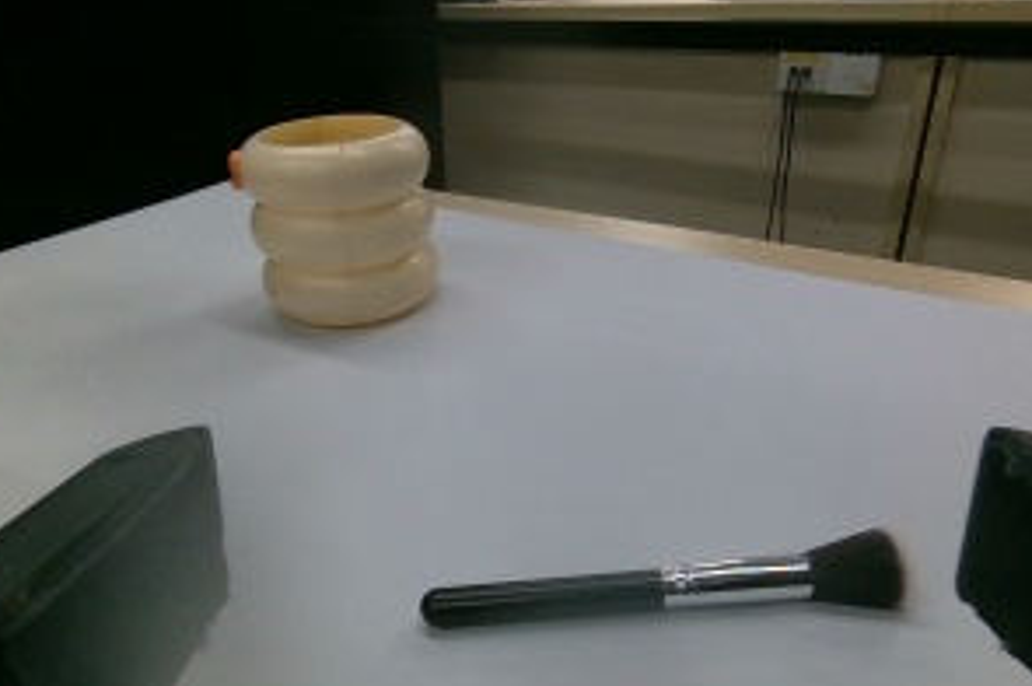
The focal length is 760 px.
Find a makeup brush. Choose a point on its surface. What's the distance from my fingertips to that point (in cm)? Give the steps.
Where the fingertips would meet: at (580, 445), depth ≈ 11.2 cm
Makeup brush: at (662, 582), depth ≈ 23.4 cm
Ahead = object depth − fingertip depth = 23.4 − 11.2 = 12.2 cm
Right of the fingertips ≈ 3.5 cm
Down from the fingertips ≈ 4.9 cm
Straight-line distance = √(ahead² + right² + down²) = √(12.2² + 3.5² + 4.9²) = 13.6 cm
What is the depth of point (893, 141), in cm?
137.0
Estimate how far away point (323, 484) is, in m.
0.302
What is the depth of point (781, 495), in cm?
28.3
